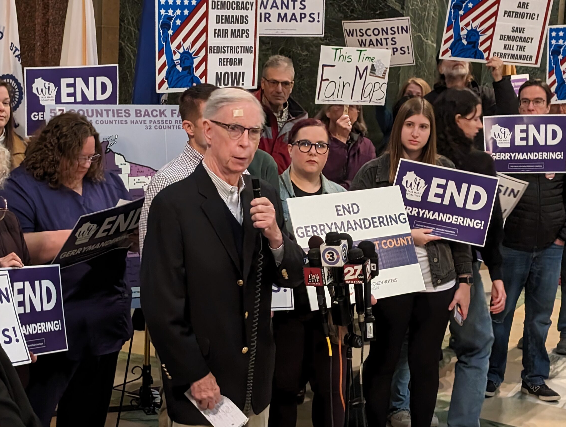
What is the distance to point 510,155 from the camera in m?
5.51

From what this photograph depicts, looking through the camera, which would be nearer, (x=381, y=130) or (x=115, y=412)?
(x=115, y=412)

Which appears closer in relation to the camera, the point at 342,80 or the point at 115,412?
the point at 115,412

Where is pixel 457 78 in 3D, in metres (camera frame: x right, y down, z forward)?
(1.47, -1.13, 6.78)

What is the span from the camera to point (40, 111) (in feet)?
17.4

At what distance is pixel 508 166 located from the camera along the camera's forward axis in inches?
217

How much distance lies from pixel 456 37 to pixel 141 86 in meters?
2.52

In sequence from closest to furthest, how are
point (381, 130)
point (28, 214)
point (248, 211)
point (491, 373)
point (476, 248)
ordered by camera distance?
point (248, 211) < point (28, 214) < point (476, 248) < point (491, 373) < point (381, 130)

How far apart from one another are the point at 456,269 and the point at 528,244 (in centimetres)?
144

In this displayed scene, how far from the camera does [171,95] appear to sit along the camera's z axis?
25.1ft

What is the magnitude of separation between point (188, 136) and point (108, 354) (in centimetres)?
157

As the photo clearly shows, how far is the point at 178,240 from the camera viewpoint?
2970mm

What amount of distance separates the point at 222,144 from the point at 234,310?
619 mm

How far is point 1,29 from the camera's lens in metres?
6.86

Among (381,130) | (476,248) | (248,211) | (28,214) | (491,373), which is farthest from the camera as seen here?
(381,130)

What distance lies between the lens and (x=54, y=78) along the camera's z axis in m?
5.32

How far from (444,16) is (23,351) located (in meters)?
6.91

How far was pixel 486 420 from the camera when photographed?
5.31m

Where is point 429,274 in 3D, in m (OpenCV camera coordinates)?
(0.78, 0.32, 4.28)

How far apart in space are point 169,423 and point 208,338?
1347 millimetres

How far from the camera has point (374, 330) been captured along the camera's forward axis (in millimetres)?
4112

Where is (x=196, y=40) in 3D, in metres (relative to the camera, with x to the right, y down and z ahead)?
(-0.59, -1.18, 5.51)

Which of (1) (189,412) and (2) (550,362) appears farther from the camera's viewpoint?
(2) (550,362)
